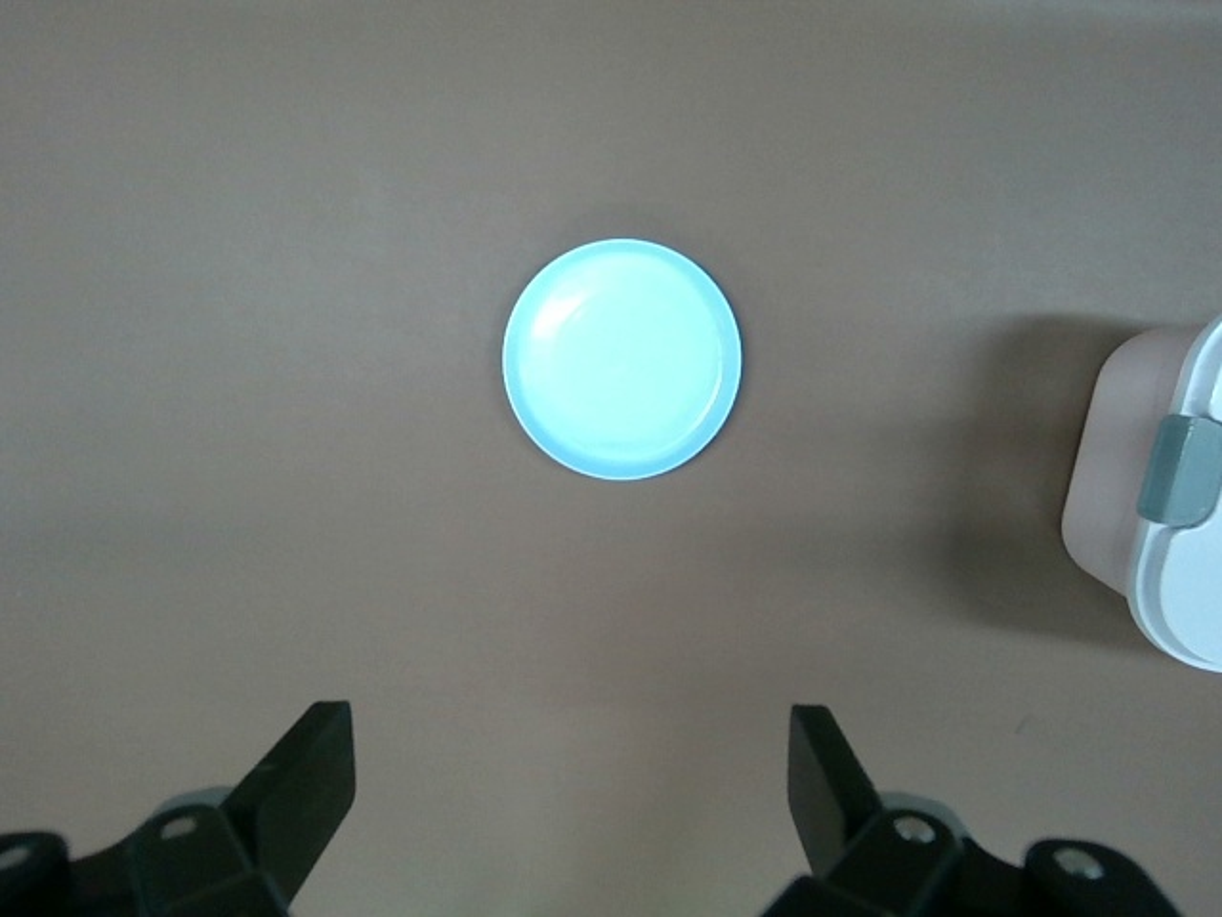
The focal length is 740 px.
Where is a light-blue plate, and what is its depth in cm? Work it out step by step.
Pixel: (621, 335)
Endpoints: (621, 239), (621, 478)
Apparent span = 478 - 239 = 239 px
Physical span ≈ 18.5 cm
Distance = focal length * physical span / apparent span = 740 * 18.5 / 239 = 57.3 cm
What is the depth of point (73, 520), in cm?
63.9
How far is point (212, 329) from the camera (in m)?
0.607
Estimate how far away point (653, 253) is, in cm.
56.3
